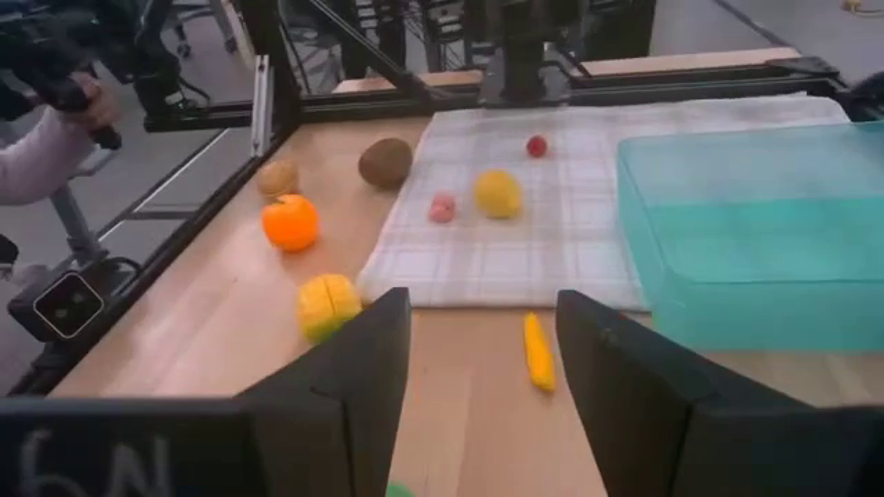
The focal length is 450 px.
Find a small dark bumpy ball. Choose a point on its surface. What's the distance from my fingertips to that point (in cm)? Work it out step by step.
Where the fingertips would meet: at (483, 322), depth: about 10.9 cm
Small dark bumpy ball: at (384, 160), depth: about 49.7 cm
Forward = object depth - fingertip depth = 49.7 - 10.9 = 38.8 cm
Right of the fingertips: about -7.2 cm
Down from the fingertips: about -11.3 cm
Straight-line distance = sqrt(forward^2 + right^2 + down^2) = sqrt(38.8^2 + (-7.2)^2 + (-11.3)^2) = 41.0 cm
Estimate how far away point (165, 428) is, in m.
0.034
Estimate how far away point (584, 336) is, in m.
0.091
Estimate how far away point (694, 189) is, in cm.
40.8
